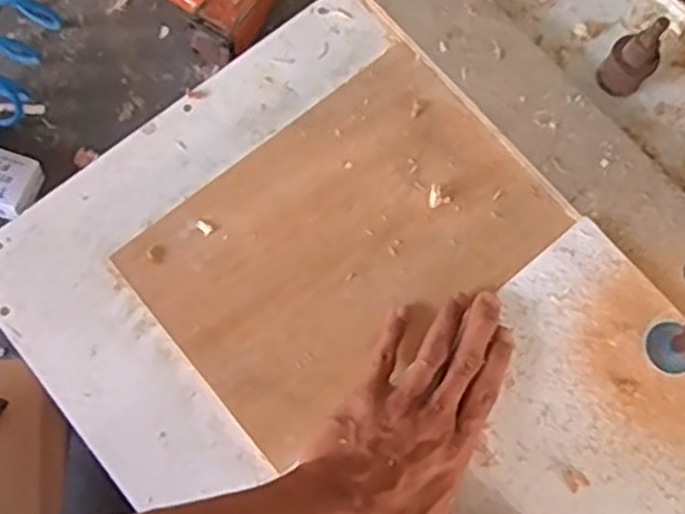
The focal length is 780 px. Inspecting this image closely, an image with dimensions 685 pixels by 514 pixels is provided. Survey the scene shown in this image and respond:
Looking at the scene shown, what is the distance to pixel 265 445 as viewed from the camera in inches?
20.52

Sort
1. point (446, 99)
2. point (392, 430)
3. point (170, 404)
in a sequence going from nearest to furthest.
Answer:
point (392, 430), point (170, 404), point (446, 99)

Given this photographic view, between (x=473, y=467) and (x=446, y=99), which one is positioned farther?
(x=446, y=99)

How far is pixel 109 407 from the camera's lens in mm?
524

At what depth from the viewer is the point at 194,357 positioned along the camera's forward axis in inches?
20.99

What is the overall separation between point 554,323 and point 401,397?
0.398 ft

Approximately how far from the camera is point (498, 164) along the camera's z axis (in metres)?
0.58

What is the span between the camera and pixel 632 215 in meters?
0.57

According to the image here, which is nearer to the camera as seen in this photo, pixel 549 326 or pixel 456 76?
pixel 549 326

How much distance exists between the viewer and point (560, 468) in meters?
0.51

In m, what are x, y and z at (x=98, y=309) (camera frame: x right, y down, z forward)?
(-0.172, 0.037, 0.546)

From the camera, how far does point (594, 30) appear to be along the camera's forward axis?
0.63 metres

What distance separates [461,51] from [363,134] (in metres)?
0.10

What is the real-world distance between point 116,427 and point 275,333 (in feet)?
0.40

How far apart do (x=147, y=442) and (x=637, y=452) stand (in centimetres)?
32.0

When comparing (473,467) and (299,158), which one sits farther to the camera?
(299,158)

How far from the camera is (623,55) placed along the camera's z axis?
0.58 metres

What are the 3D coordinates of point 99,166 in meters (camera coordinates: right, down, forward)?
(-0.181, -0.067, 0.577)

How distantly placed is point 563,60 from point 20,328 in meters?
0.45

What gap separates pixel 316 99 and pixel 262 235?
117 mm

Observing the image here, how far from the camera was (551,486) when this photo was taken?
0.51 m

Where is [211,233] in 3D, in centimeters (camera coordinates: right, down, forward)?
(-9.4, -1.7, 55.5)

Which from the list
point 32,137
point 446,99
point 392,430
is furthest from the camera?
point 32,137
